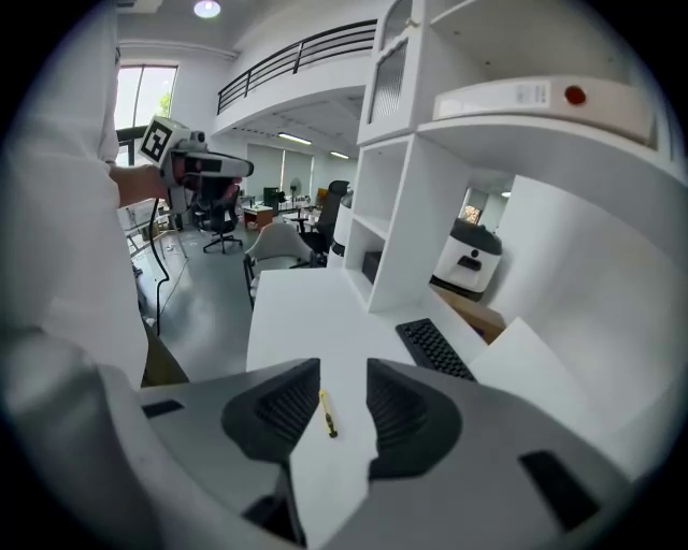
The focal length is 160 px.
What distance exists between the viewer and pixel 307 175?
4957 mm

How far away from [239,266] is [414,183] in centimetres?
220.0

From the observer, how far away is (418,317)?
1.743 ft

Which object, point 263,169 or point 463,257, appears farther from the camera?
point 263,169

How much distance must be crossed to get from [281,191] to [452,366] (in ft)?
19.471

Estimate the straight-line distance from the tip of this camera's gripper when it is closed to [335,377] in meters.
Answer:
0.283

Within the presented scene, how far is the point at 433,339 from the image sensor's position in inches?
16.67

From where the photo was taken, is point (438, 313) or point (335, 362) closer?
point (335, 362)

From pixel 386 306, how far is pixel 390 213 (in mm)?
386

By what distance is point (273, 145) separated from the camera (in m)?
3.881

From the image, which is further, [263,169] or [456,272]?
[263,169]

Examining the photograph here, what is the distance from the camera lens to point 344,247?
4.163 feet

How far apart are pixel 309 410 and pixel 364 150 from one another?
2.152 ft

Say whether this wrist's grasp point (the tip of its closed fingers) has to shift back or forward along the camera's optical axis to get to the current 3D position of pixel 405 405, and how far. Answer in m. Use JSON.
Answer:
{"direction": "back", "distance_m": 0.041}

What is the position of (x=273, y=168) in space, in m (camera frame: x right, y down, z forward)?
(-2.277, -3.503, 4.363)

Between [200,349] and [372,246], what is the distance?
1399 mm

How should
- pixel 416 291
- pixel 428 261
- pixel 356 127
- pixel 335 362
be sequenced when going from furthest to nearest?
pixel 356 127, pixel 416 291, pixel 428 261, pixel 335 362

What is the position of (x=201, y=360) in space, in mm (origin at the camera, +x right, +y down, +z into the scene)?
(-1026, 593, 861)

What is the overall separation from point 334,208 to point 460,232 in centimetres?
133.1

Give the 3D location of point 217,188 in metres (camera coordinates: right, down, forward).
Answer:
(-0.225, -0.158, 0.223)

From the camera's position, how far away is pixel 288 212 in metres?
5.176

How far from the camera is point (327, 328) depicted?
44.8 centimetres

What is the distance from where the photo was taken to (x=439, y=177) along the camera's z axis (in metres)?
0.329

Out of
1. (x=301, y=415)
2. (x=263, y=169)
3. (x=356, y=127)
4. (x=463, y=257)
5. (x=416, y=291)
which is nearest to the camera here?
(x=301, y=415)

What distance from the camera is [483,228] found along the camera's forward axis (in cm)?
84.6

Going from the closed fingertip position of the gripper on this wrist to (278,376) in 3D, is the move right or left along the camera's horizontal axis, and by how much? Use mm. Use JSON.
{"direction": "left", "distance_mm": 27}

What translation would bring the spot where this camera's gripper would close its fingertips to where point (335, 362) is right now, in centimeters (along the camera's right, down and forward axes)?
(-1.5, 15.1, 25.7)
